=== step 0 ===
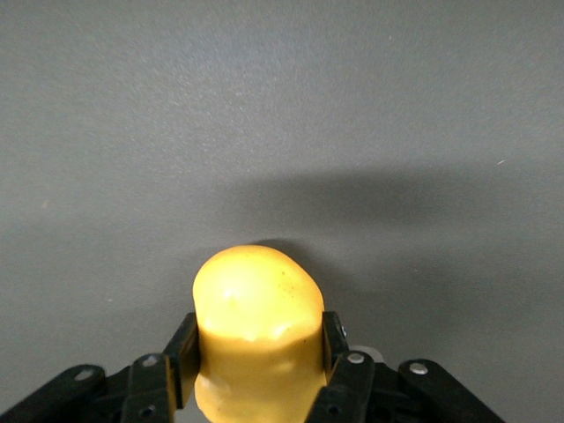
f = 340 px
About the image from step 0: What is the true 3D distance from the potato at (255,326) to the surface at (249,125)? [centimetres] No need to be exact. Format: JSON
{"answer_cm": 9}

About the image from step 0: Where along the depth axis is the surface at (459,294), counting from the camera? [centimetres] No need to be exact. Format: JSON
{"answer_cm": 17}

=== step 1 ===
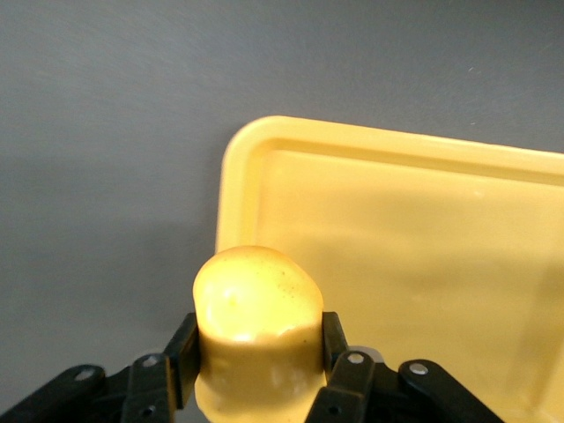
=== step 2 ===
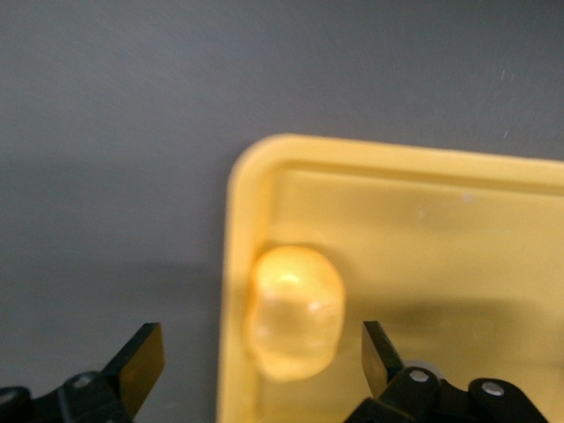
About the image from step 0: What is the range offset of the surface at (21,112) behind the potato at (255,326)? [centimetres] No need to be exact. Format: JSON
{"answer_cm": 3}

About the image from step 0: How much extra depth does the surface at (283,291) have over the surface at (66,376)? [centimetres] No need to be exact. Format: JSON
{"answer_cm": 4}

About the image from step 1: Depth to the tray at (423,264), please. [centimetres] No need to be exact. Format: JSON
{"answer_cm": 27}

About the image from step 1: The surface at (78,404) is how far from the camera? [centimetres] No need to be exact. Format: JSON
{"answer_cm": 10}

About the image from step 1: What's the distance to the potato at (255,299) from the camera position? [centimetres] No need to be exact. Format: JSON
{"answer_cm": 13}

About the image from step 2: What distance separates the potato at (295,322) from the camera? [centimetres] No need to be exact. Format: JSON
{"answer_cm": 20}

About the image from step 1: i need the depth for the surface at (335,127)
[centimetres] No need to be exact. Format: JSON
{"answer_cm": 23}

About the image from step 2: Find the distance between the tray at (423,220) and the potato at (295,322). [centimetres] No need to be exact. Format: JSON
{"answer_cm": 11}

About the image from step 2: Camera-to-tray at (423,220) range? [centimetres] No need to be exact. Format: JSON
{"answer_cm": 23}

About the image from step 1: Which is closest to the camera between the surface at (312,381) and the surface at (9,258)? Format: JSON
{"answer": "surface at (312,381)"}

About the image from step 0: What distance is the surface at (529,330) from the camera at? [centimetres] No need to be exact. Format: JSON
{"answer_cm": 18}

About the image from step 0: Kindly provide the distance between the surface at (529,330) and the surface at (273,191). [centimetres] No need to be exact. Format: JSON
{"answer_cm": 15}

